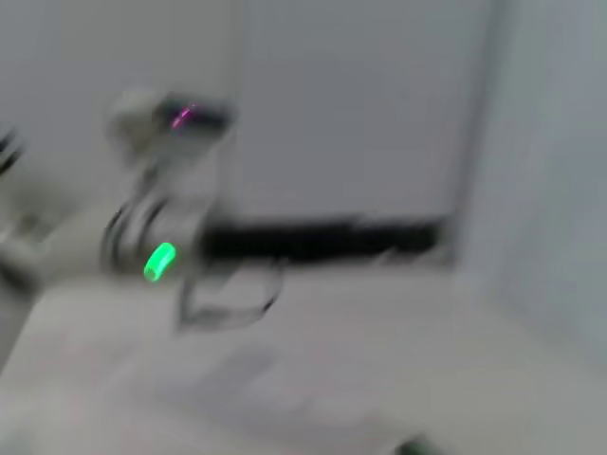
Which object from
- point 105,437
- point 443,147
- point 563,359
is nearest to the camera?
point 105,437

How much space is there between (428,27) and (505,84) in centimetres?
13.3

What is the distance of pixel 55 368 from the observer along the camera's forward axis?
0.473 metres

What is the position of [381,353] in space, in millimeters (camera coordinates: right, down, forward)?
(68, 117, 545)

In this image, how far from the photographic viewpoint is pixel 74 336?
0.518m

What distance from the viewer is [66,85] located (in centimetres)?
63.7

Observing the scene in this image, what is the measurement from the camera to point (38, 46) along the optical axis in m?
0.617

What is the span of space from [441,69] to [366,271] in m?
0.271

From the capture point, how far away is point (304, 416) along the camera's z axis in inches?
17.51

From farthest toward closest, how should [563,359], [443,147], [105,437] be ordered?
[443,147] → [563,359] → [105,437]

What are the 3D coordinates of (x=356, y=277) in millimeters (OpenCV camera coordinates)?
(57, 59, 706)

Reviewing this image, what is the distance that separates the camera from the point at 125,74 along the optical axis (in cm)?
64.6

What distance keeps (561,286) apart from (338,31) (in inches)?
15.59

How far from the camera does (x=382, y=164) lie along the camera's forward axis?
0.758m

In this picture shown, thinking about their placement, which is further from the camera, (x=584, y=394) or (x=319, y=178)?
(x=319, y=178)

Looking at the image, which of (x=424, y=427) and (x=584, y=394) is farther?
(x=584, y=394)

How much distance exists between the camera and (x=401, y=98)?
0.728 metres

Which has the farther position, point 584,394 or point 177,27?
point 177,27

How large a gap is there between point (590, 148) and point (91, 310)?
0.547 metres

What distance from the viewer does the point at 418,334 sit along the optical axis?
588 millimetres

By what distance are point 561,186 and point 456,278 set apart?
0.165 meters

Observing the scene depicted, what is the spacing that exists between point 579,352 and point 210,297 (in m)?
0.384

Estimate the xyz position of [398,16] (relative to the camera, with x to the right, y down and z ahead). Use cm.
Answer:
(10.5, -25.3, 68.6)
